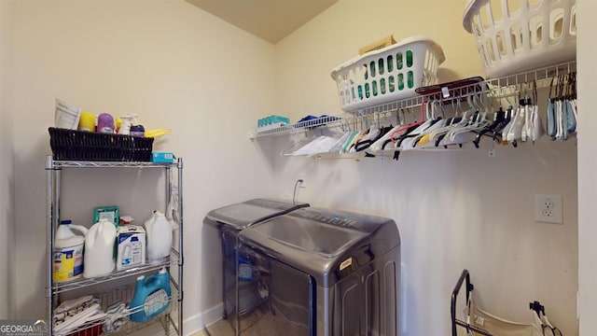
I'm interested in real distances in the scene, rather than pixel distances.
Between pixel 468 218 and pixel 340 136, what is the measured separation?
0.87 m

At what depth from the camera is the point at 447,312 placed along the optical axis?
4.12 feet

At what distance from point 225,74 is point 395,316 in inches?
87.4

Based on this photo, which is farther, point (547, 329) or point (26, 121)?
point (26, 121)

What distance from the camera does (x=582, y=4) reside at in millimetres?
415

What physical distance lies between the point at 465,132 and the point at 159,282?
1861mm

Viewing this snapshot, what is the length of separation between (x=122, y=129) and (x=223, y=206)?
95cm

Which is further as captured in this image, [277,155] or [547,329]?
[277,155]

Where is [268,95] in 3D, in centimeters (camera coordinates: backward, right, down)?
(-238, -32, -76)

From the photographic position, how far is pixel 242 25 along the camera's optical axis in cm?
210

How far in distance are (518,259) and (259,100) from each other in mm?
2188

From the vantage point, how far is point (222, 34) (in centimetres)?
203

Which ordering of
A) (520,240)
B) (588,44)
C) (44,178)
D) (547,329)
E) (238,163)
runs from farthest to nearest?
(238,163) → (44,178) → (520,240) → (547,329) → (588,44)

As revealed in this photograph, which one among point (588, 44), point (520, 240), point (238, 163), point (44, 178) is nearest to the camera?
point (588, 44)

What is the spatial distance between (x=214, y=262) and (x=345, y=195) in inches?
46.5

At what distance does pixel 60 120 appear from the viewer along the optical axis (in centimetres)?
112

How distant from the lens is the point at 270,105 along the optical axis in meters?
2.40

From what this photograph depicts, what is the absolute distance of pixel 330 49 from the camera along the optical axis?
1.88 m

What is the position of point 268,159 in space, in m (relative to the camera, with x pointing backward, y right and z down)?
(-2.33, -0.31, -0.09)

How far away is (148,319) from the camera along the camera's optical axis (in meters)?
1.39

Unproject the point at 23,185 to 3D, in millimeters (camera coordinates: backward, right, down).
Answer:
(-1220, -1474, 93)

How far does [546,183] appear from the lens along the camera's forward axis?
995 mm

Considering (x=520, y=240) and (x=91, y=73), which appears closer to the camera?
(x=520, y=240)
